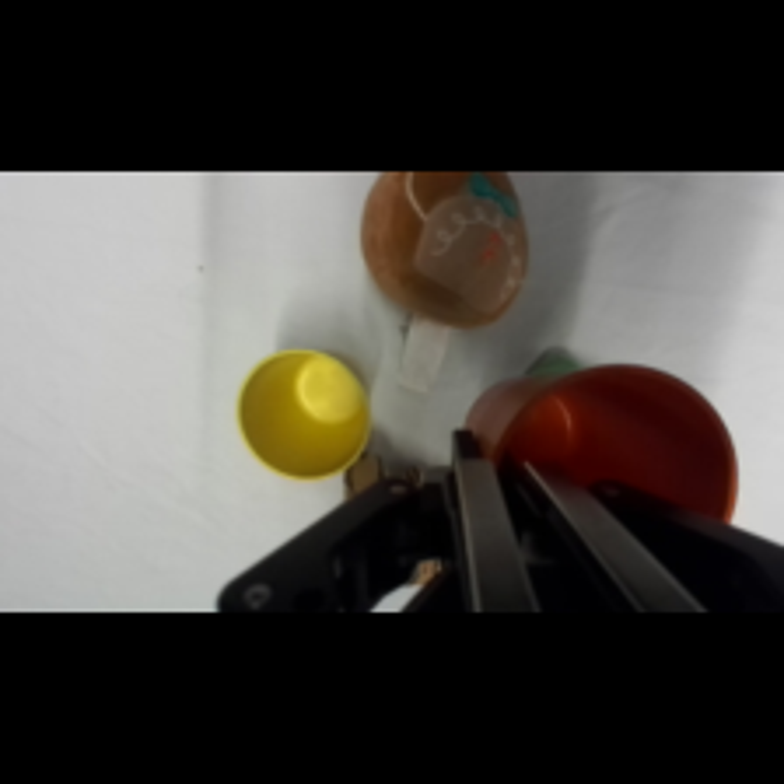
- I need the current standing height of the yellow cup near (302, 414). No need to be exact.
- Approx. 0.07 metres
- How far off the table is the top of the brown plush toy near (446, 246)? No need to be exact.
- Approx. 0.08 metres
